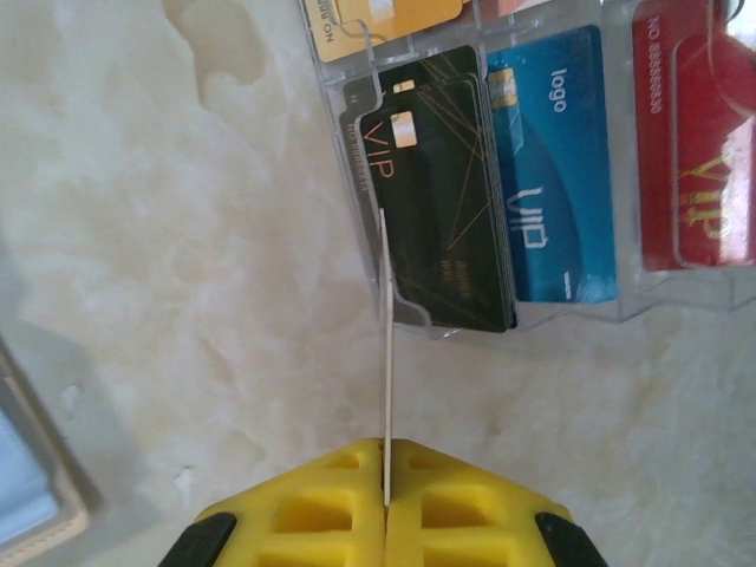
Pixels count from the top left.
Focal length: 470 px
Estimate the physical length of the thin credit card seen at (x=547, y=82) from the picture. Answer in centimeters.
8.5
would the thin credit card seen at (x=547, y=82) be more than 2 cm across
Yes
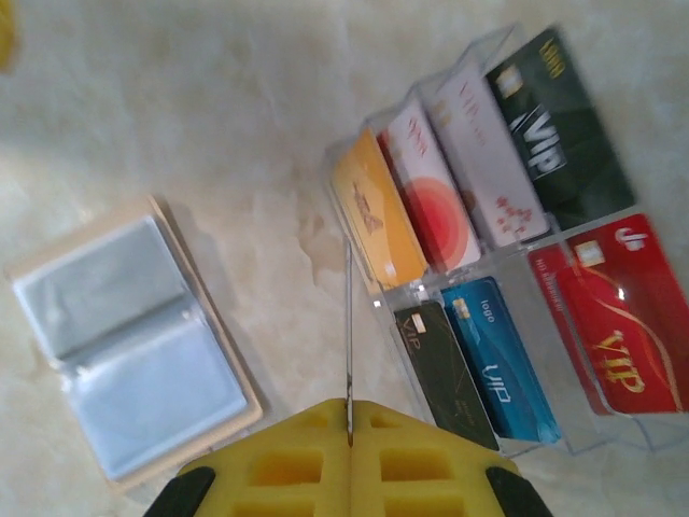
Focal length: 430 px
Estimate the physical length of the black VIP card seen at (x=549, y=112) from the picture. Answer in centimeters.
8.3
